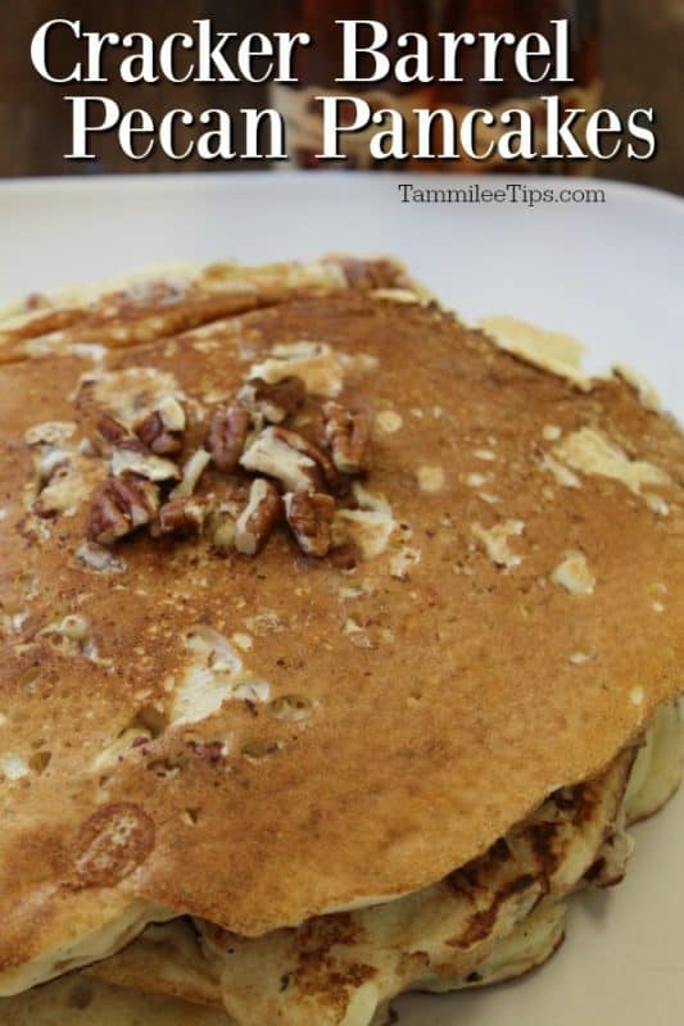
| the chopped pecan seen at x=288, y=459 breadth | 0.8 centimetres |
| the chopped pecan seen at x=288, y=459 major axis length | 1.5 centimetres |
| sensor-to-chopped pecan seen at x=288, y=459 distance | 32.3 centimetres |
